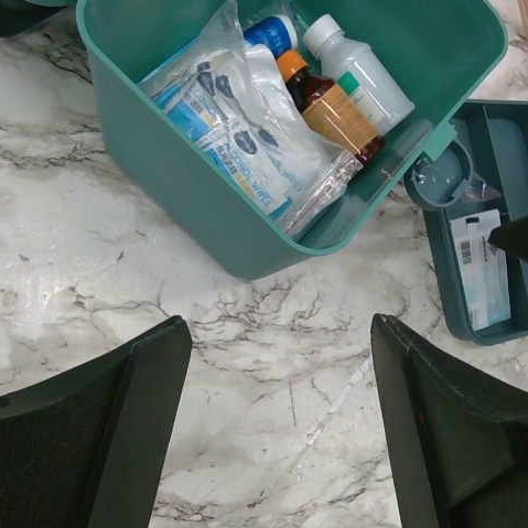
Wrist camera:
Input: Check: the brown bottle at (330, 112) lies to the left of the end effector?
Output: no
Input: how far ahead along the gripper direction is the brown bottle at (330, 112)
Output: 20.4 cm
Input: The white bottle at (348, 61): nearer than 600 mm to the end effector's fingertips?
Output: yes
